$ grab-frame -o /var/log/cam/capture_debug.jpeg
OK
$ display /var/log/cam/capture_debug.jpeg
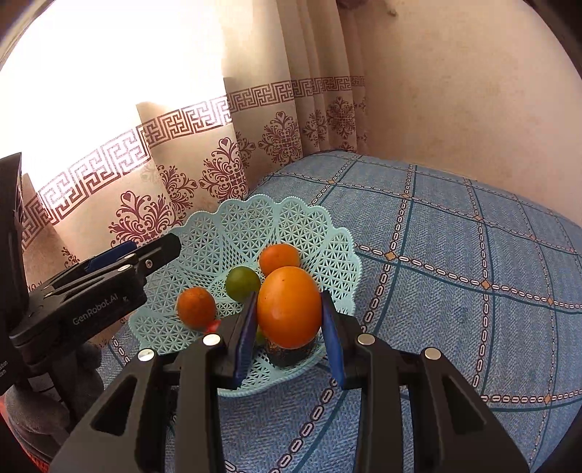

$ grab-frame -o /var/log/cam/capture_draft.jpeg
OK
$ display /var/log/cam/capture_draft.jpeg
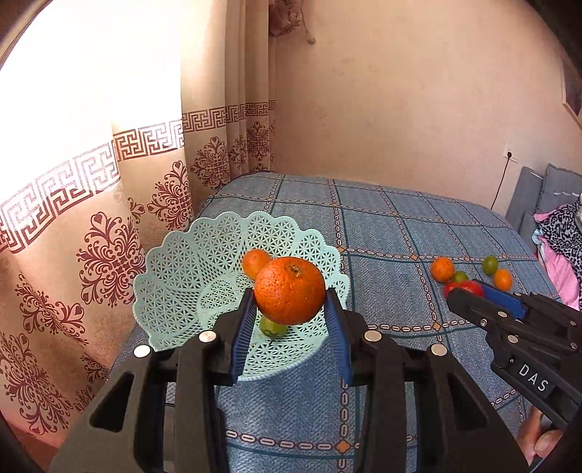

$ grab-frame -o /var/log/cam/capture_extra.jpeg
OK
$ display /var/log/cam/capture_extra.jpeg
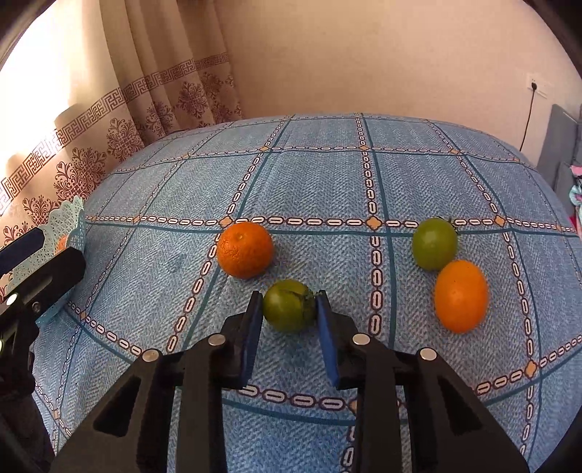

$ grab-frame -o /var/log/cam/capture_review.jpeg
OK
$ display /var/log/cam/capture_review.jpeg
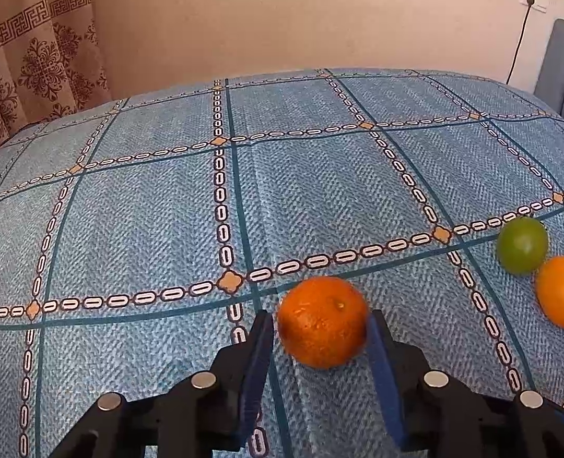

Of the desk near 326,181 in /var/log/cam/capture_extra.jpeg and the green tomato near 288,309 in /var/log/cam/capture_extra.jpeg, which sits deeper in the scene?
The desk is deeper.
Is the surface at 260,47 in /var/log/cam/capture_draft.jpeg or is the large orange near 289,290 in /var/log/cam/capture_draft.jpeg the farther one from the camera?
It would be the surface at 260,47 in /var/log/cam/capture_draft.jpeg.
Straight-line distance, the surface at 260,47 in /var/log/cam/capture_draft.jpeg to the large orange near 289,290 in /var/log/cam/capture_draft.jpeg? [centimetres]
Estimated: 78.3 centimetres.
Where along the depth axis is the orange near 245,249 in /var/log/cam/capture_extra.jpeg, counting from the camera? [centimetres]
The orange near 245,249 in /var/log/cam/capture_extra.jpeg sits about 13.7 centimetres away.
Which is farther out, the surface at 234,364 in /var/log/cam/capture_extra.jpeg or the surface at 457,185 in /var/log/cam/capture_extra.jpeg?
The surface at 457,185 in /var/log/cam/capture_extra.jpeg is the farther one.
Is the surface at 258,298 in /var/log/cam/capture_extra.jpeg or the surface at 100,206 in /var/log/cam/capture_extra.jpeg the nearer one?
the surface at 258,298 in /var/log/cam/capture_extra.jpeg
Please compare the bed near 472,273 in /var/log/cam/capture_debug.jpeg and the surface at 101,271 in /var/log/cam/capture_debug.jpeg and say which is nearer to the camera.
It's the surface at 101,271 in /var/log/cam/capture_debug.jpeg.
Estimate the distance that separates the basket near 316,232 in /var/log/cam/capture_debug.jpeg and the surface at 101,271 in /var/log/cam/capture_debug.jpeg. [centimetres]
Roughly 19.5 centimetres in a straight line.
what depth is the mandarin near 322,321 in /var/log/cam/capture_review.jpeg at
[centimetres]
About 11.7 centimetres from the camera.
